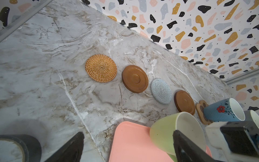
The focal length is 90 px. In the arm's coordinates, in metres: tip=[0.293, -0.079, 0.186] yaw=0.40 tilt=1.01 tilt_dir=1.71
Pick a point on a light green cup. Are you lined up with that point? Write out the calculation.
Light green cup: at (164, 133)
Spot straight below the gripper: (101, 137)
Error right in the picture ≈ 0.121 m
Error up in the picture ≈ 0.008 m
Picture right, in the arm's axes = (cos(yaw), sin(yaw)) = (cos(0.40), sin(0.40)) = (0.921, 0.389)
Picture up, in the arm's axes = (-sin(yaw), cos(yaw)) = (-0.389, 0.921)
Move = error right × picture right + error up × picture up = 0.121 × (0.921, 0.389) + 0.008 × (-0.389, 0.921) = (0.108, 0.054) m
Goal = tip + move = (0.293, -0.079) + (0.108, 0.054) = (0.401, -0.025) m
Length of the move = √(0.108² + 0.054²) = 0.121 m
Lined up (within 0.02 m)? 0.121 ≥ 0.02, so no
